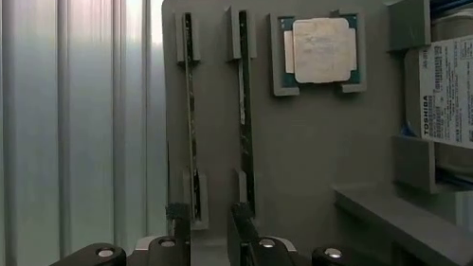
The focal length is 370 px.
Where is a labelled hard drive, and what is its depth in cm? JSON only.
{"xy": [455, 96], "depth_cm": 21.1}
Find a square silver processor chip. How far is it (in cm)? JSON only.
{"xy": [320, 50], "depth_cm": 25.0}
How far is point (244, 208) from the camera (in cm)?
14.5
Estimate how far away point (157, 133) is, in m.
0.270
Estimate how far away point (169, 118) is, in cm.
26.3
